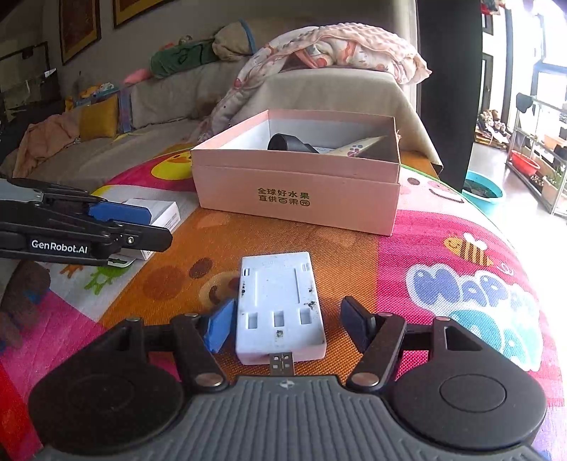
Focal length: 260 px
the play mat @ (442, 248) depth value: 203 mm
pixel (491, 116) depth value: 2242 mm
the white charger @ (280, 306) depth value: 151 mm
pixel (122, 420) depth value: 36 mm
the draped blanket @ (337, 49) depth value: 403 mm
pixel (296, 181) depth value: 221 mm
